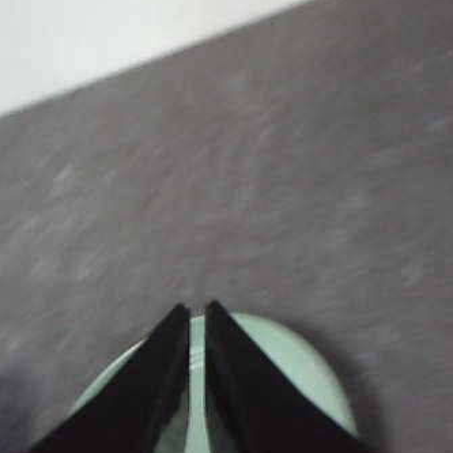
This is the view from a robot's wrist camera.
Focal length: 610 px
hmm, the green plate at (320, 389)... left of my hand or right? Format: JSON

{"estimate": "right"}

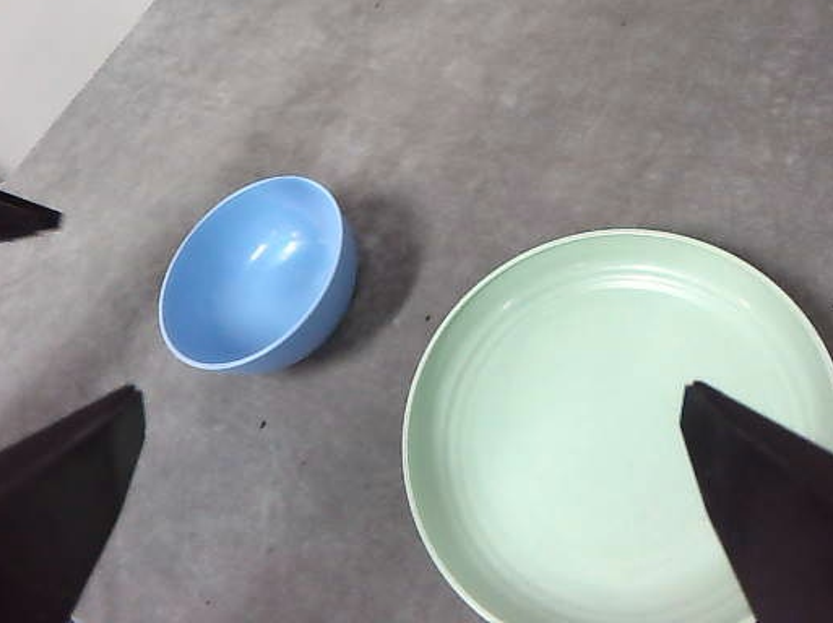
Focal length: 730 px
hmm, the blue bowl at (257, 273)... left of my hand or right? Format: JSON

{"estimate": "left"}

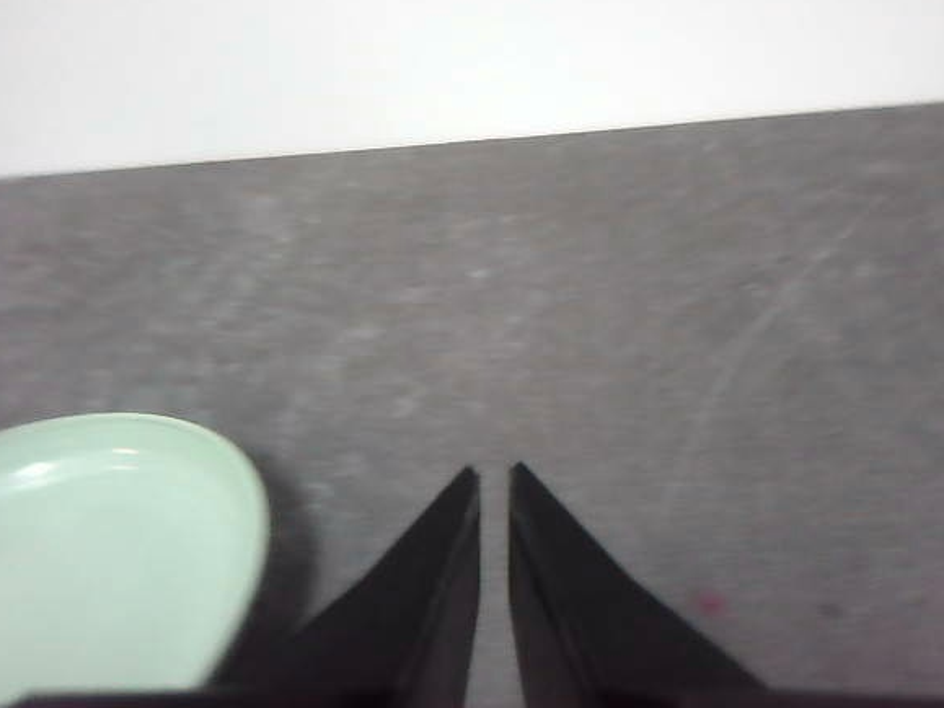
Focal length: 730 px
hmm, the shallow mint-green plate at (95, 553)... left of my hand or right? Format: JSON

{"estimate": "left"}

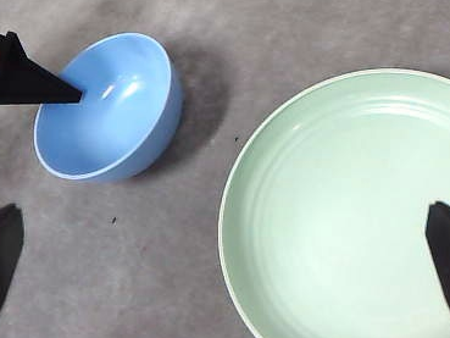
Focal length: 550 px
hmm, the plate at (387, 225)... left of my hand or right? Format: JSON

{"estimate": "right"}

